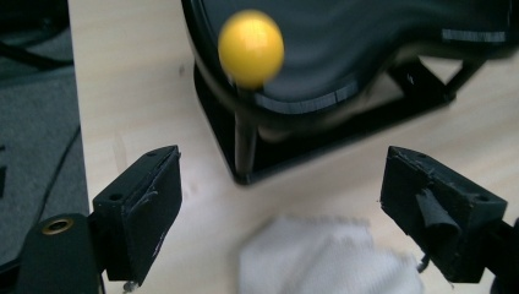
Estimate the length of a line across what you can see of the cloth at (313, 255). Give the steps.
Real span: about 12.9 cm
Edges: (240, 255), (400, 255)
Apparent span = 400 - 240 = 160 px
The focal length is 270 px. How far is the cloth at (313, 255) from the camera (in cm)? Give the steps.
Distance = focal length * real span / apparent span = 270 * 12.9 / 160 = 21.8 cm
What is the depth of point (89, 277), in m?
0.05
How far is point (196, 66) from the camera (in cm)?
31.0
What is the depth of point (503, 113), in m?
0.31
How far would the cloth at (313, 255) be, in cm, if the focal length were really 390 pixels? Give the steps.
Distance = focal length * real span / apparent span = 390 * 12.9 / 160 = 31.4 cm
